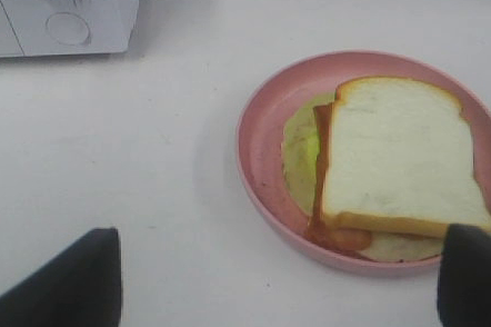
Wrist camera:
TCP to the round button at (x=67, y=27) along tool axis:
0.39 metres
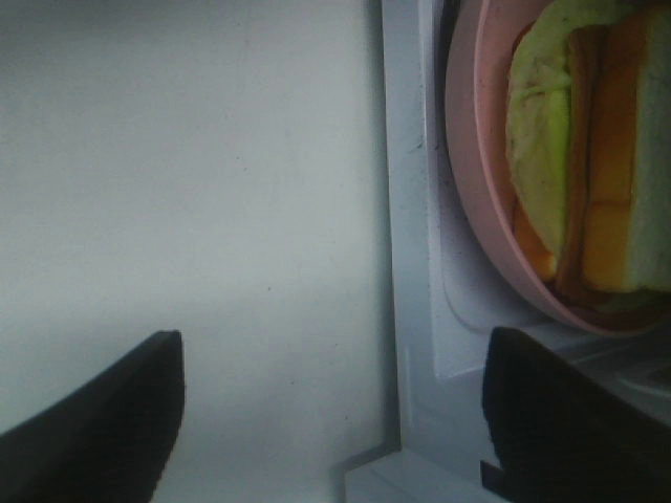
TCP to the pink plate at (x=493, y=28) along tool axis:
0.15 metres
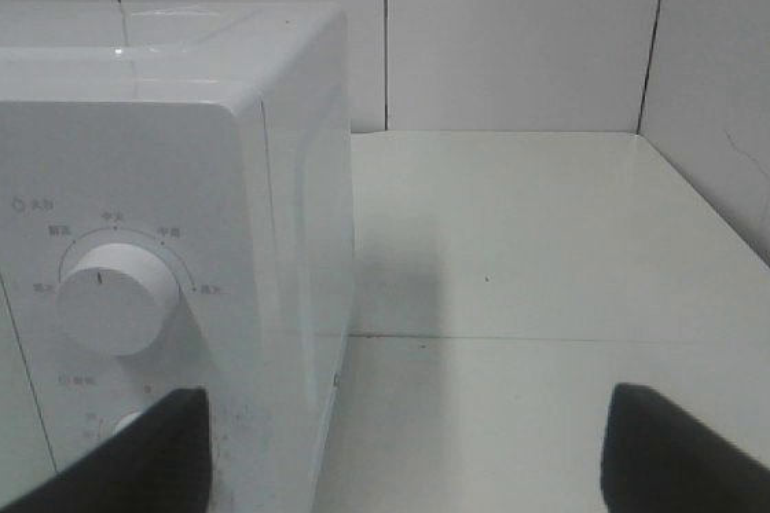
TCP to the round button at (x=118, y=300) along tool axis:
0.11 metres
